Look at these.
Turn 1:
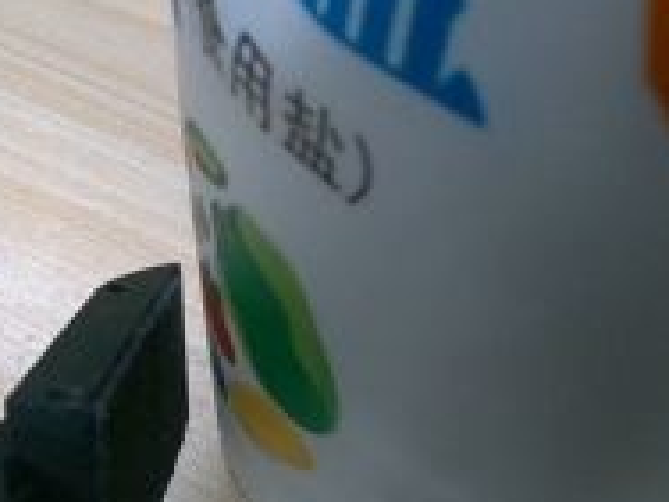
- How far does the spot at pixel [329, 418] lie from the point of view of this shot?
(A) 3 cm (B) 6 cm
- (B) 6 cm
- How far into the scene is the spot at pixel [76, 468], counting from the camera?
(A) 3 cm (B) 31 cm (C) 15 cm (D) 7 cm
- (D) 7 cm
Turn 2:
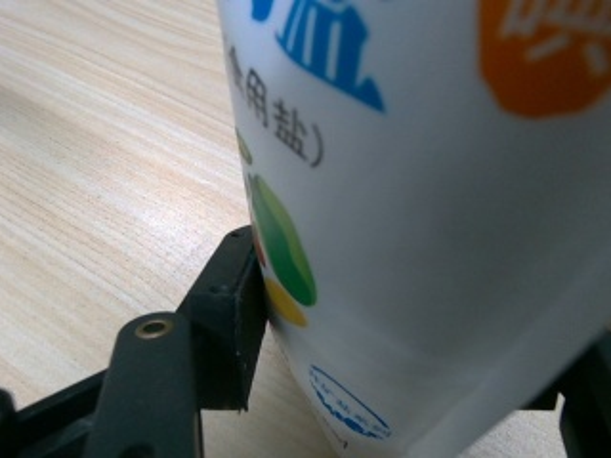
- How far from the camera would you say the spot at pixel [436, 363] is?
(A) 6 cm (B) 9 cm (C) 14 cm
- (A) 6 cm
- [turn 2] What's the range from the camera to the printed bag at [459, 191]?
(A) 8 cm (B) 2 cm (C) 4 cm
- (C) 4 cm
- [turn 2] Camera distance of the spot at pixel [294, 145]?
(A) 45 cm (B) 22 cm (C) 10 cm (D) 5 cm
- (D) 5 cm
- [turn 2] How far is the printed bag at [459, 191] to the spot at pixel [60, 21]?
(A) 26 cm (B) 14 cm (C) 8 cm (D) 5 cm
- (A) 26 cm
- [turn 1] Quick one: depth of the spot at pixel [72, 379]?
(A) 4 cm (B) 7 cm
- (B) 7 cm
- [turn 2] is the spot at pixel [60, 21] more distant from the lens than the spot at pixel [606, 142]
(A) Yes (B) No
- (A) Yes
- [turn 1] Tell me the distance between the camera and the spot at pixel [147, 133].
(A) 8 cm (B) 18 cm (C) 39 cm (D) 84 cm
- (B) 18 cm
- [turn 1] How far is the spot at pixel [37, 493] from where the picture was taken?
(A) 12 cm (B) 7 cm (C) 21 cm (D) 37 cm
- (B) 7 cm
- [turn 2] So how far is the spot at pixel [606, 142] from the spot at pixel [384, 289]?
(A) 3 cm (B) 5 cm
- (A) 3 cm
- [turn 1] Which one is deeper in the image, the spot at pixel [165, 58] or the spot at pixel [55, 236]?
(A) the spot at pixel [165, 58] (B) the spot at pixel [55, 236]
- (A) the spot at pixel [165, 58]
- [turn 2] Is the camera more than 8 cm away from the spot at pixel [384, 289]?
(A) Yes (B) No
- (B) No
